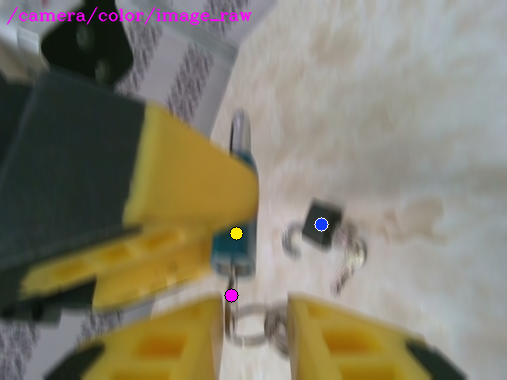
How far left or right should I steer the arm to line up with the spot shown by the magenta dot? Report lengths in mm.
8 mm to the left, roughly.

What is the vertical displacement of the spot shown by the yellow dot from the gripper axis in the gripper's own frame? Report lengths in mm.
Should be 22 mm up.

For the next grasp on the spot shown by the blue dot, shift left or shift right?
Right, no doubt.

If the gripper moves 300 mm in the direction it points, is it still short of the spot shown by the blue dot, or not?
nope

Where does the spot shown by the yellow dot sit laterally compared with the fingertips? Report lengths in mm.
Should be 6 mm to the left.

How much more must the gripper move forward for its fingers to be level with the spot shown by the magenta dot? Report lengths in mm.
8 mm ahead.

